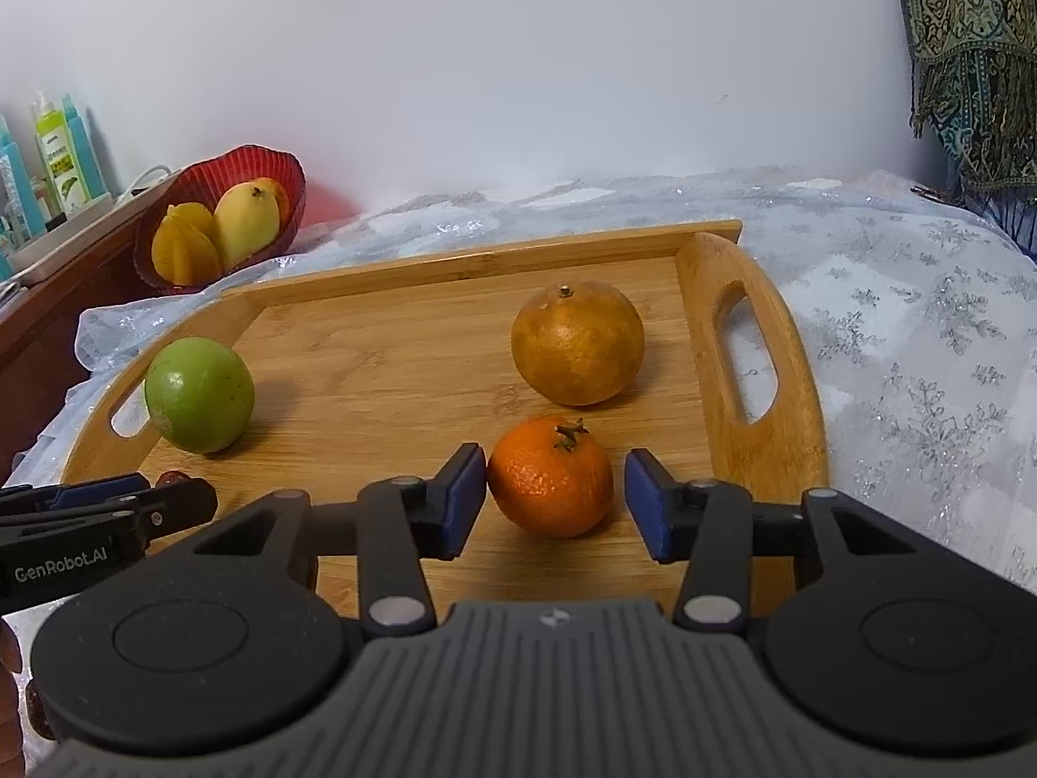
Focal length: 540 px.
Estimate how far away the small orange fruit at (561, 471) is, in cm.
14.8
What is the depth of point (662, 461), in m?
0.194
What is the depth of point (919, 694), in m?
0.036
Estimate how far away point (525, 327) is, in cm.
21.4
